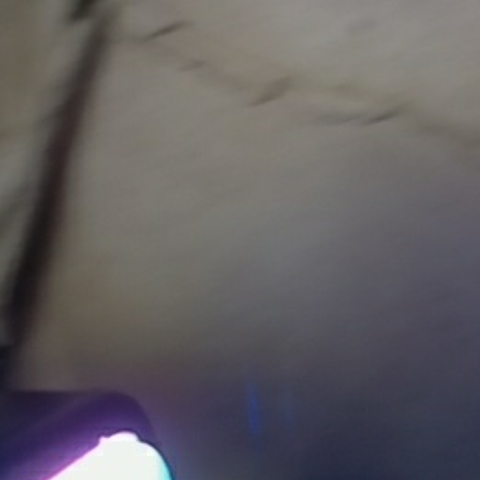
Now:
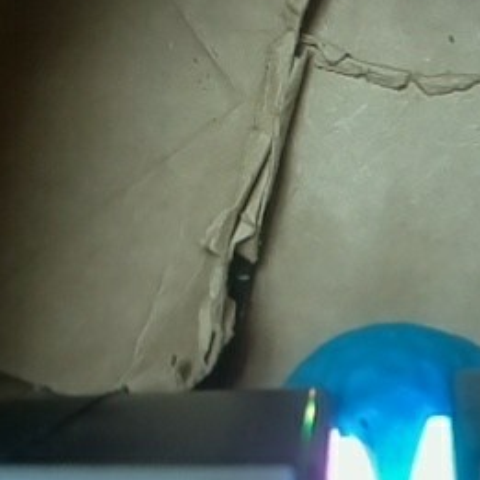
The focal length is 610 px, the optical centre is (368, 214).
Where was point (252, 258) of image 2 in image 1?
out of view
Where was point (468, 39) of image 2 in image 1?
[391, 34]
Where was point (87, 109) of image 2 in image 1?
out of view
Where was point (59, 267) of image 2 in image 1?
out of view
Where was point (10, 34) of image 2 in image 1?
out of view
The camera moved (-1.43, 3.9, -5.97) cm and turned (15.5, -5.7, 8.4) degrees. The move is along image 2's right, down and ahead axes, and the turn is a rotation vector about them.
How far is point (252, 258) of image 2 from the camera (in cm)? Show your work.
In image 1: out of view, so can't triangulate
Estimated depth: about 14.3 cm
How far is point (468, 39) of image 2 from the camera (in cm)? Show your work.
In image 1: (391, 34)
Lens distortion: small
Corrected for the turn = (391, 34) rotated by (-15.5, 5.7, -8.4) degrees = (436, 197)
Parallax in y = 197 - 39 = 158 px
Pixels from centre = 197 - 214 = -17 px
Depth = (focal length * move down - pixels from centre * move ahead) / parallax = (610 * 3.9 - (-17) * (-5.97)) / 158 = (2379 - 101.49) / 158 = 2277.51 / 158 = 14.4 cm
